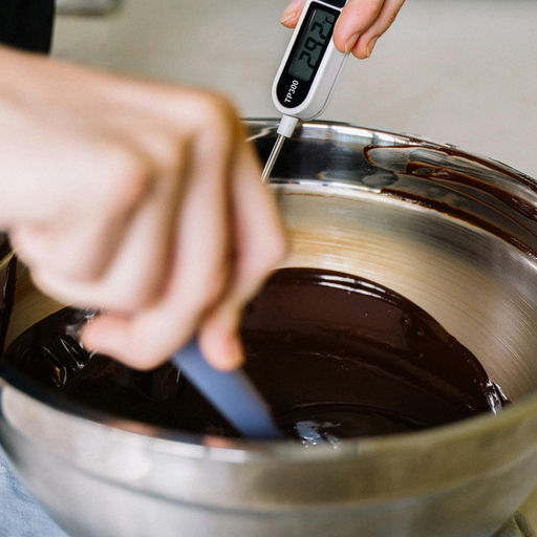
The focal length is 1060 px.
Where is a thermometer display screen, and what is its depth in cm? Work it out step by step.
Pixel: (313, 43)
Edges: (298, 78), (326, 9)
Size in the image = √((326 - 298)² + (78 - 9)²) = 74 px
Physical size ≈ 3.3 cm
Depth = focal length × physical size / size in the image = 1060 × 3.3 / 74 = 47.3 cm
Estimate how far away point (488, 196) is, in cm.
42.7
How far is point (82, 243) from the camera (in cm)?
25.2
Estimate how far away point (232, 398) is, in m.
0.33
